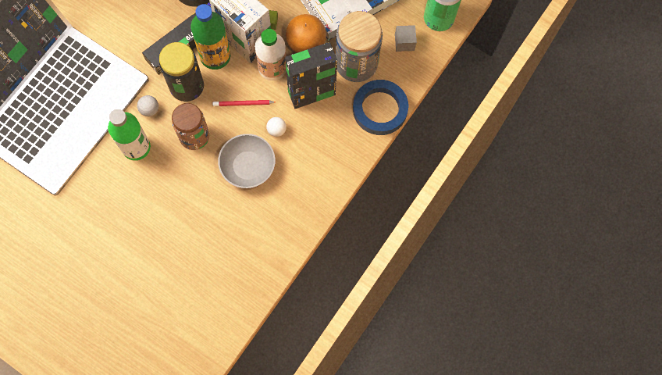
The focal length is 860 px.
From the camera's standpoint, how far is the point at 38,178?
1691 millimetres

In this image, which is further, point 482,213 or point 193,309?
point 482,213

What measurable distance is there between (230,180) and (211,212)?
2.85 inches

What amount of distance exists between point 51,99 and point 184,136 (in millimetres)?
311

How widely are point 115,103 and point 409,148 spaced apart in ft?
3.288

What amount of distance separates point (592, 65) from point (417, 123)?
1.857 feet

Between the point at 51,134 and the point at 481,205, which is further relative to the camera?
the point at 481,205

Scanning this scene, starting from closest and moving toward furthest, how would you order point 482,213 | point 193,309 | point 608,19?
point 193,309 < point 482,213 < point 608,19

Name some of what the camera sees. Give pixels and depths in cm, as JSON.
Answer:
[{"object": "laptop", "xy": [55, 92], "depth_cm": 174.2}, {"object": "box", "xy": [243, 23], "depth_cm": 164.1}]

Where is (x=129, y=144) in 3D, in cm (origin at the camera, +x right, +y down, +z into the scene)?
(-38.2, -8.1, 162.9)

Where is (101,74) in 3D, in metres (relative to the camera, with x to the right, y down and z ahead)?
(-0.469, -0.231, 1.754)

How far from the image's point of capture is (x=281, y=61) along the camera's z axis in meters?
1.701

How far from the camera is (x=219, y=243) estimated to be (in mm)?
1673

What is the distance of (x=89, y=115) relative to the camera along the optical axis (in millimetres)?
1730

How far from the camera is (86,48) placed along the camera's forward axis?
5.805ft

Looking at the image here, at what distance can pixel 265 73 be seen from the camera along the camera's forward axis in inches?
68.48

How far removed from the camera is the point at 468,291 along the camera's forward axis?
93.35 inches

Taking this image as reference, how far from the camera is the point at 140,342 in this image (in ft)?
5.305
